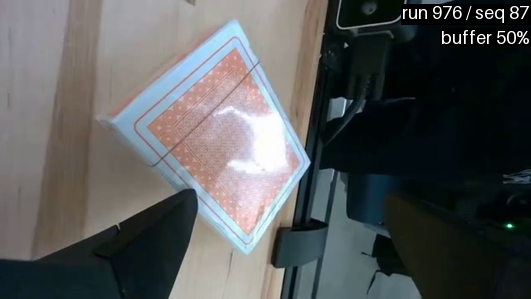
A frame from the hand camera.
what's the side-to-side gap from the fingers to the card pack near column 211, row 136 left: 3.5cm
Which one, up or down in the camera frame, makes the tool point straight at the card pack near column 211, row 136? up
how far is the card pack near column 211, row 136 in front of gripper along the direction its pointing 2.0cm
